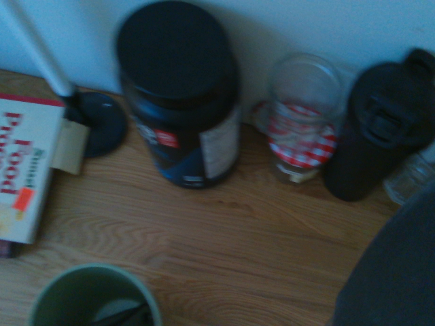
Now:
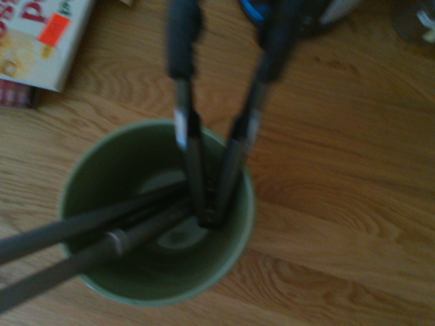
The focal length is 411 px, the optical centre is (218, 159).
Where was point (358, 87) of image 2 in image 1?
[255, 223]
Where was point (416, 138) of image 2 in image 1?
[303, 260]
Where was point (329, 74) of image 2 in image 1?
[233, 215]
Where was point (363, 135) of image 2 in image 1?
[261, 261]
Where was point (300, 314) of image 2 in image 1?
out of view
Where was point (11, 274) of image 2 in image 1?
out of view
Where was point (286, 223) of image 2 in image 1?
out of view
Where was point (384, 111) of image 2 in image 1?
[276, 241]
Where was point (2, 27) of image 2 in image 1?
out of view
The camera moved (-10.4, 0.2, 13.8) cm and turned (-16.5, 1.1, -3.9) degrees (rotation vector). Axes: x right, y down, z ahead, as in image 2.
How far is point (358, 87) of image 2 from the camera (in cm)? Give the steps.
Match in image 1: (255, 223)
Lens distortion: small
Without the rotation = (255, 223) rotated by (16.5, -1.1, 3.9) degrees = (247, 106)
Parallax in x = 247 - 358 = -111 px
Pixels from centre = 247 - 218 = 29 px
Depth = (focal length × move right - pixels from centre × move ahead) / parallax = (411 × (-10.4) - 29 × 13.8) / (-111) = (-4274.4 - 400.2) / (-111) = -4674.6 / (-111) = 42.1 cm
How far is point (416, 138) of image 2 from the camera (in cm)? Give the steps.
Match in image 1: (303, 260)
Lens distortion: small
Without the rotation = (303, 260) rotated by (16.5, -1.1, 3.9) degrees = (290, 145)
Parallax in x = 290 - 416 = -126 px
Pixels from centre = 290 - 218 = 72 px
Depth = (focal length × move right - pixels from centre × move ahead) / parallax = (411 × (-10.4) - 72 × 13.8) / (-126) = (-4274.4 - 993.6) / (-126) = -5268 / (-126) = 41.8 cm
